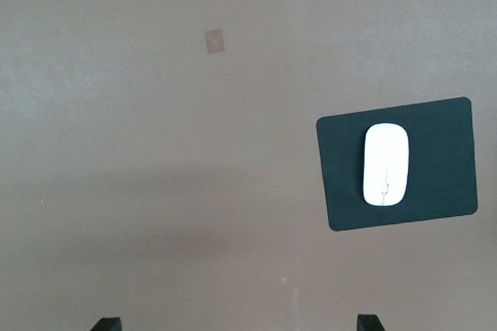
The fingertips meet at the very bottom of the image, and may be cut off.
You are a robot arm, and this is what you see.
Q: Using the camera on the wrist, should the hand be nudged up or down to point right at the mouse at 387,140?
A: Up
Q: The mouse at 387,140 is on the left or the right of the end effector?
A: Right
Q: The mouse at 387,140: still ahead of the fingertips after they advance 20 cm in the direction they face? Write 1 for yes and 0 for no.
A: 1
